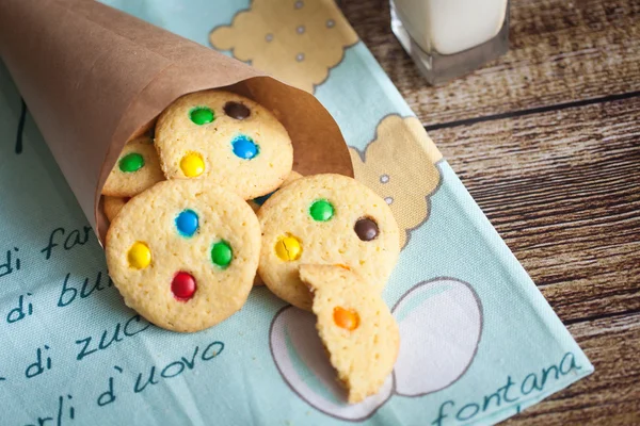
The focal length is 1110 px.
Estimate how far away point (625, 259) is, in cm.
48.2
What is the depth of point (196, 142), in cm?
47.7
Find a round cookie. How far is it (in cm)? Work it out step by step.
Pixel: (184, 254)
Opposite edges: (109, 268), (259, 240)
Size in pixels = sqrt((259 - 109)**2 + (268 - 240)**2) = 153 px
Actual size ~ 6.3 cm
Distance = focal length * actual size / size in pixels = 1110 * 6.3 / 153 = 45.7 cm
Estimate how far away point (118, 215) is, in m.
0.468
